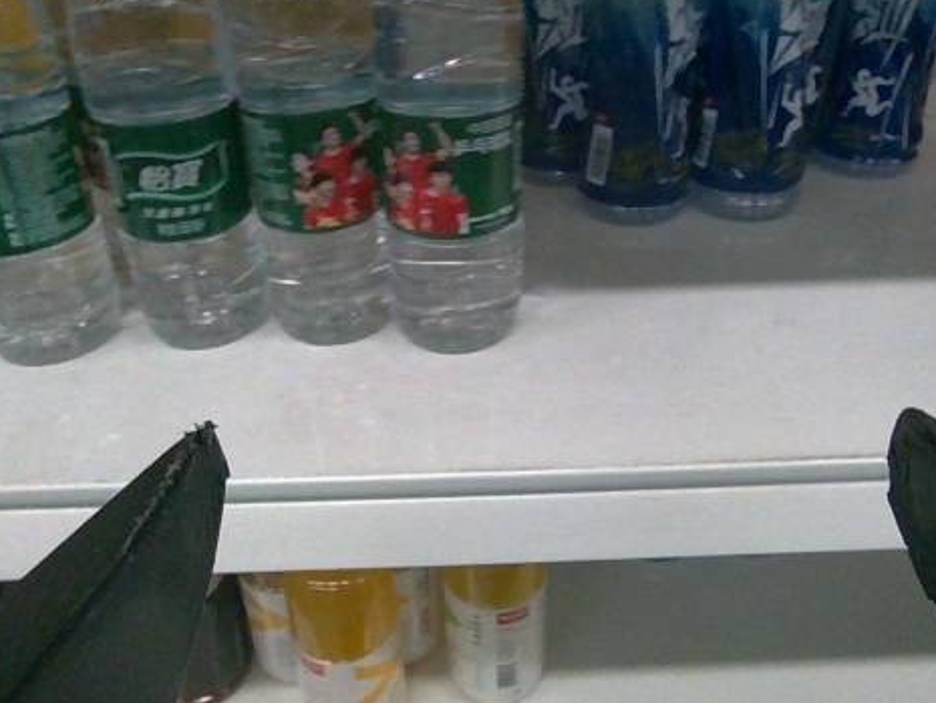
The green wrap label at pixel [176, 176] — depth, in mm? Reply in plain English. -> The depth of the green wrap label at pixel [176, 176] is 339 mm.
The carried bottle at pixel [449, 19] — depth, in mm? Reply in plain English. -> The depth of the carried bottle at pixel [449, 19] is 310 mm.
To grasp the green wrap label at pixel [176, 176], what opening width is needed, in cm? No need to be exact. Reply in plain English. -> The estimated width of the green wrap label at pixel [176, 176] is 5 cm.
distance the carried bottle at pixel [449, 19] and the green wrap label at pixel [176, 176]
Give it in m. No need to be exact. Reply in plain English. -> The distance separating the carried bottle at pixel [449, 19] and the green wrap label at pixel [176, 176] is roughly 0.13 m.
